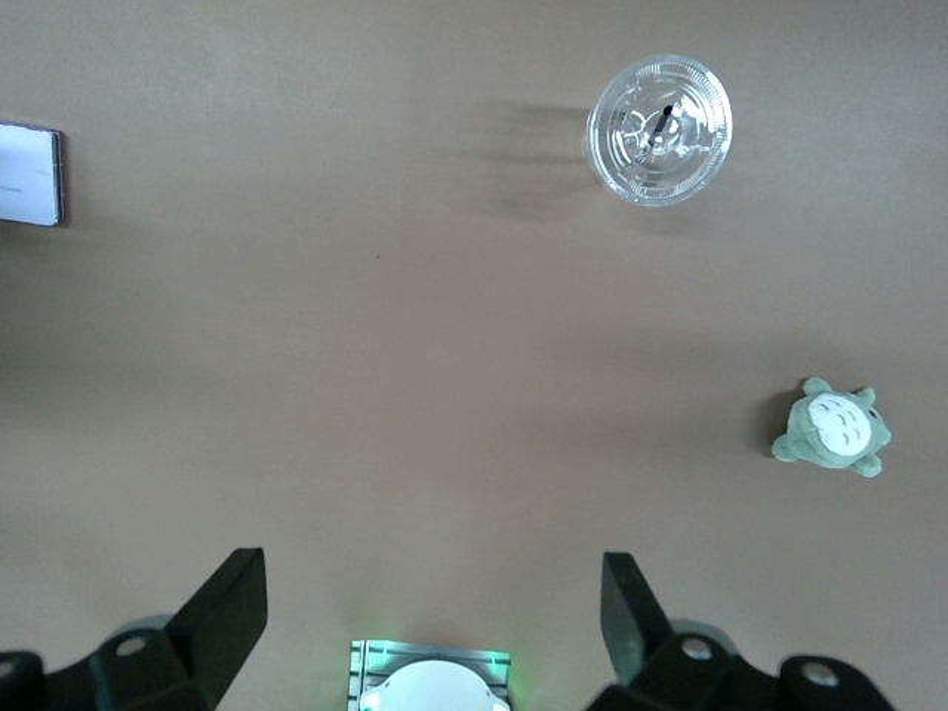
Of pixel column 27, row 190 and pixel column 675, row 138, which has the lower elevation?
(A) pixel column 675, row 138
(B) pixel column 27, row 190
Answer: B
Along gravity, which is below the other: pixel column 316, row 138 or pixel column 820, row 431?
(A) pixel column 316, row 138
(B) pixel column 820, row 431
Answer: A
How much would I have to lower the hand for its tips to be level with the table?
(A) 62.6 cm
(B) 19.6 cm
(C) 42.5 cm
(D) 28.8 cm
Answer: C
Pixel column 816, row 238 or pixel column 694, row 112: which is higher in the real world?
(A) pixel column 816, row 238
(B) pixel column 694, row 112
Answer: B
